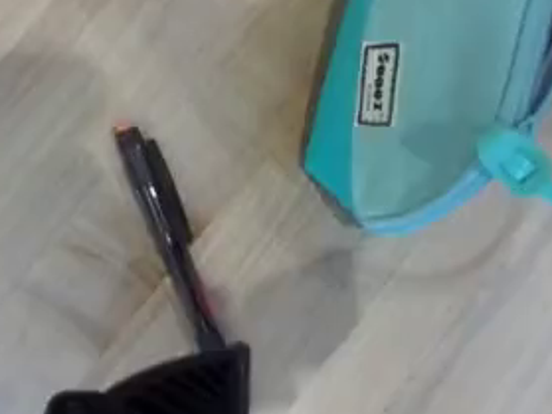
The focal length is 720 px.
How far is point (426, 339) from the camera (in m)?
0.381
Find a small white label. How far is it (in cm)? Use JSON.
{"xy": [378, 84], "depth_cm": 29.6}
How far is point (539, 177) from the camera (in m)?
0.260
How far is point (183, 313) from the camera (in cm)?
32.5
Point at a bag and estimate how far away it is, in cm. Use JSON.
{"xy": [461, 28], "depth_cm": 26.4}
